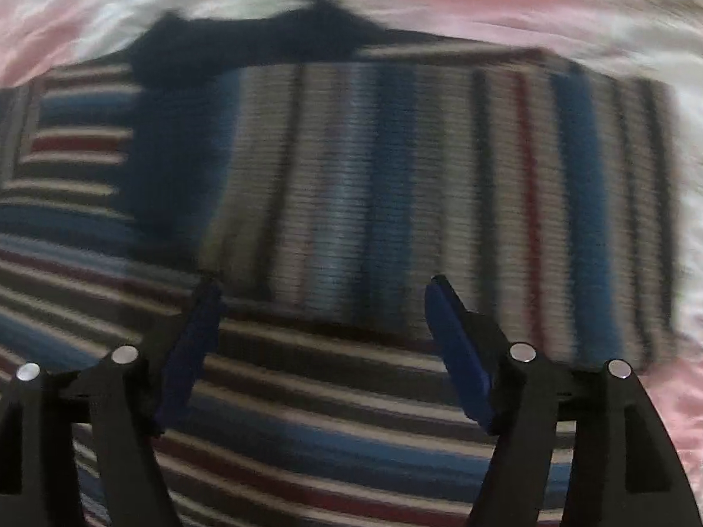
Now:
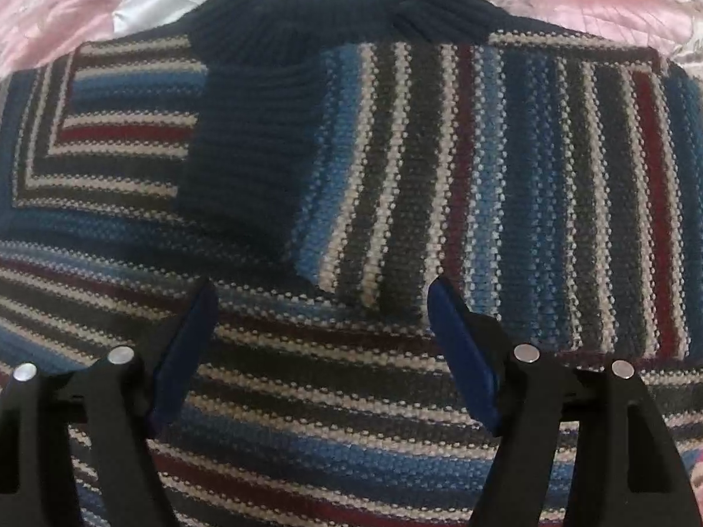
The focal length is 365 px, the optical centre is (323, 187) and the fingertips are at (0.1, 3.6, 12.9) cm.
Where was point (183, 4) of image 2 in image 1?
[127, 35]
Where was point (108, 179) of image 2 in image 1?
[66, 183]
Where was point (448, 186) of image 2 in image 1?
[325, 191]
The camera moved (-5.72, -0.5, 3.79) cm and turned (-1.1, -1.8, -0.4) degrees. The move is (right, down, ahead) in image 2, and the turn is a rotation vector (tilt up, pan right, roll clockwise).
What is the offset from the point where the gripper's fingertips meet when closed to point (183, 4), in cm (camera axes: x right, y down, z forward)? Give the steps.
In image 1: (127, 35)
Lens distortion: too large to triangulate
Depth: about 22.3 cm
Right of the camera: about -9.9 cm
Down from the camera: about -13.0 cm
Offset = (right, down, depth) - fingertips = (-9.9, -13.0, 22.3) - (0.1, 3.6, 12.9) = (-10.0, -16.6, 9.4) cm
Is that point where the fingertips would close? no
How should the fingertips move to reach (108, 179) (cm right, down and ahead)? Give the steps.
In image 1: (66, 183)
Lens distortion: too large to triangulate
Depth: about 20.3 cm
Right of the camera: about -13.7 cm
Down from the camera: about -0.5 cm
Offset = (right, down, depth) - fingertips = (-13.7, -0.5, 20.3) - (0.1, 3.6, 12.9) = (-13.8, -4.1, 7.4) cm
Is that point where the fingertips would close? no
